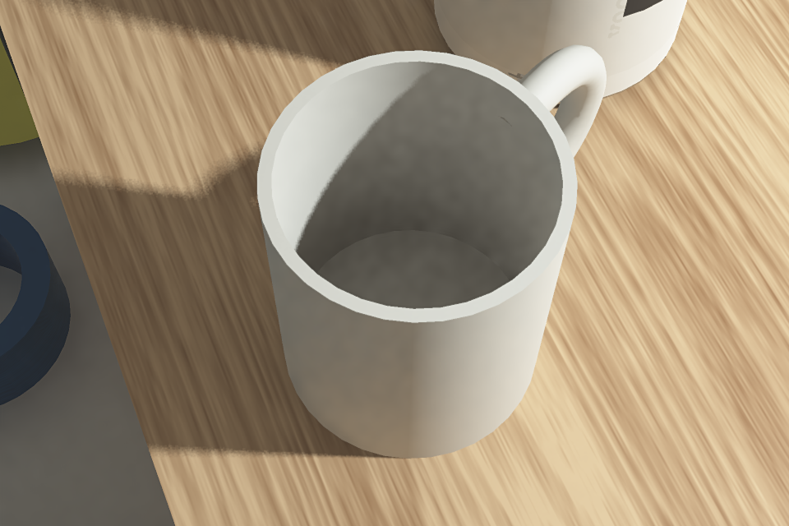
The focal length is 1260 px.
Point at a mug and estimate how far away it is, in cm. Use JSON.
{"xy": [422, 230], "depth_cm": 34.2}
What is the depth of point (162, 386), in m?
0.32
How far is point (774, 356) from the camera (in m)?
0.33
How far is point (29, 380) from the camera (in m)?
0.67
